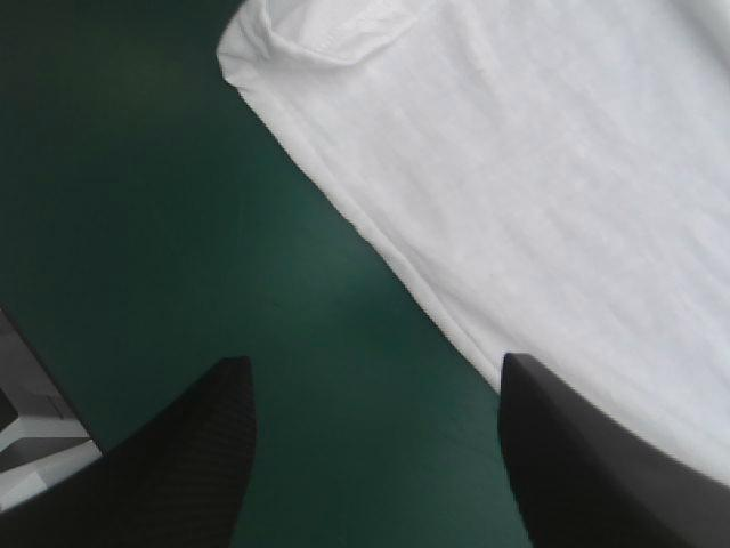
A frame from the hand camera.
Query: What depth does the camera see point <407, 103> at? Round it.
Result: Approximately 25 cm.
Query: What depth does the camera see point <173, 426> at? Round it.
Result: Approximately 9 cm.
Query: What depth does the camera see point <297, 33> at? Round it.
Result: Approximately 25 cm.
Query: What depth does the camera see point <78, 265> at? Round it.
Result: Approximately 27 cm.
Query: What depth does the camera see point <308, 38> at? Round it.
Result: Approximately 25 cm.
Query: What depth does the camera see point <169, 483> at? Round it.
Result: Approximately 8 cm.
